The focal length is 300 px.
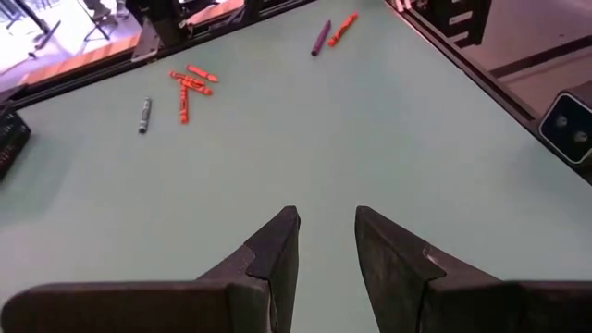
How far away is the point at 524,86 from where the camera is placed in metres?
1.452

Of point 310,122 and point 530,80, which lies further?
point 530,80

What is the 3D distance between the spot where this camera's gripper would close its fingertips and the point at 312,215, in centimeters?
16.8

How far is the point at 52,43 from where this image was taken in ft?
8.926

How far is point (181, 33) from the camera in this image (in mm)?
529

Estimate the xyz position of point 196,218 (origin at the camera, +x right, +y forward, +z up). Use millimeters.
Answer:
(-105, 307, -51)

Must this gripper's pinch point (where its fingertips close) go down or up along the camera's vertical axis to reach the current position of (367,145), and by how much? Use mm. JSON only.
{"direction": "up", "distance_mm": 44}

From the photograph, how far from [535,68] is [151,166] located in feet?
6.085

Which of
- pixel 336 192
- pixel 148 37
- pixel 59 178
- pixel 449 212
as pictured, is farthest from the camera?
pixel 148 37

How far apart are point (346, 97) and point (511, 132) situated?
6.89 inches

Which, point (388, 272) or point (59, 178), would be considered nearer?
point (388, 272)

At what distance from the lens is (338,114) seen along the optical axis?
353 mm

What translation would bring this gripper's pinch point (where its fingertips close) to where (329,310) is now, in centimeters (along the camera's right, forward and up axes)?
(1.3, 11.1, -8.5)

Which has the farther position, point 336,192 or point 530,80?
point 530,80

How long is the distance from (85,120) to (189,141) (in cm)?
23.5

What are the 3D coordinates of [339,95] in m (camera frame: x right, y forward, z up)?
(0.050, 0.373, 0.092)

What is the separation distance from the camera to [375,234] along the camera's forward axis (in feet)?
0.274

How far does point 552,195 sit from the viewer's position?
0.234 m

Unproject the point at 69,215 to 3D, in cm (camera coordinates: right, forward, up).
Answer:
(-27.5, 35.6, -5.5)

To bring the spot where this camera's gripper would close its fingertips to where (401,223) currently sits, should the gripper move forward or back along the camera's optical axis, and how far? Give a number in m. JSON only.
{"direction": "forward", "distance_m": 0.141}

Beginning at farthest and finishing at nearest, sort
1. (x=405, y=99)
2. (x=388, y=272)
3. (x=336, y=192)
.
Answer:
(x=405, y=99), (x=336, y=192), (x=388, y=272)

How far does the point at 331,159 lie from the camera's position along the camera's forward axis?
12.32 inches

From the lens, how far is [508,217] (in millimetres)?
232

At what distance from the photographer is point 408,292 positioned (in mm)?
65

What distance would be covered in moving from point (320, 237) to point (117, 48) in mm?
582

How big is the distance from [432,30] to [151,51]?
465mm

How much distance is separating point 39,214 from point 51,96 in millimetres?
322
